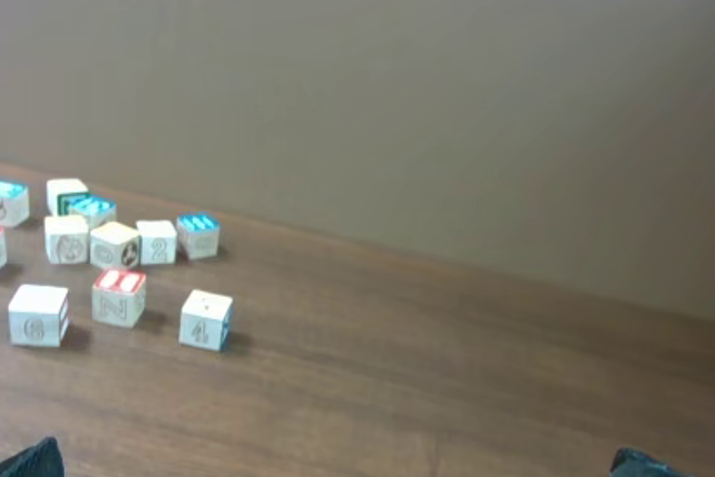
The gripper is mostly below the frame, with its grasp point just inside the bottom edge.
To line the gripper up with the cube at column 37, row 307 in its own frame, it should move 19.5 cm left and 10.3 cm down.
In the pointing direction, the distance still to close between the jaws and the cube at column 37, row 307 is 24.7 cm.
